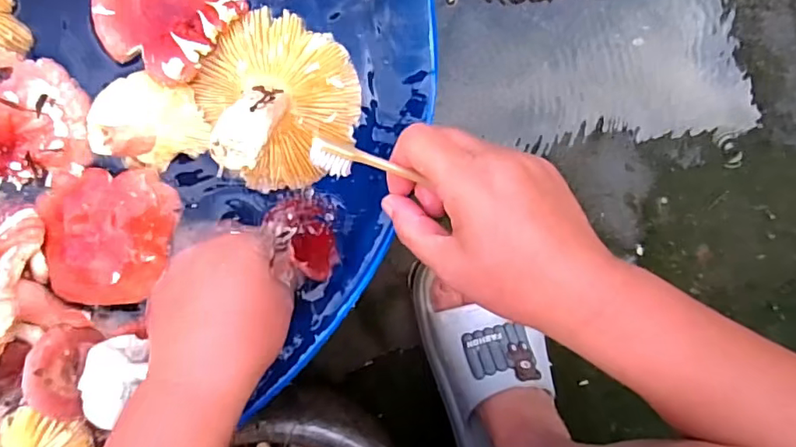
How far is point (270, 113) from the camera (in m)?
0.285
